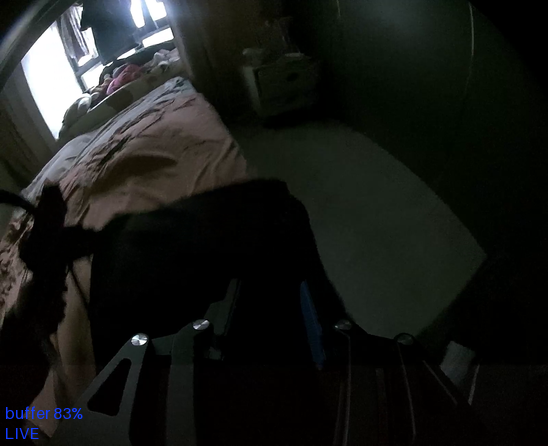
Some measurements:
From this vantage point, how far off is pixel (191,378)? about 5.5 centimetres
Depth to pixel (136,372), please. about 5.2 centimetres
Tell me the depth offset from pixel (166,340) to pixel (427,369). about -2.2 centimetres
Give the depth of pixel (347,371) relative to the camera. about 6.0 centimetres
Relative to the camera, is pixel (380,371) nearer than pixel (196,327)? yes
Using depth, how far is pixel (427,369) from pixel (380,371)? about 2.0 centimetres
